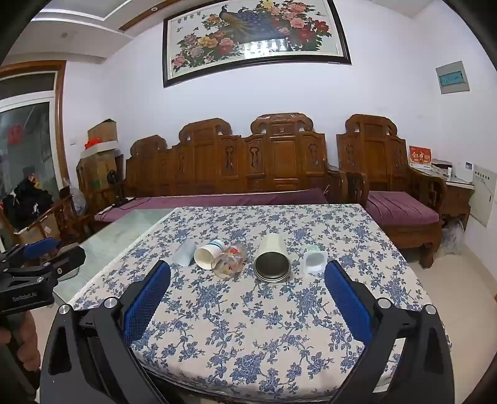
Width-wise, the white paper cup seen at (207, 253) comes in at 5 cm.
The white paper cup seen at (207, 253) lies at roughly 51 cm from the camera.
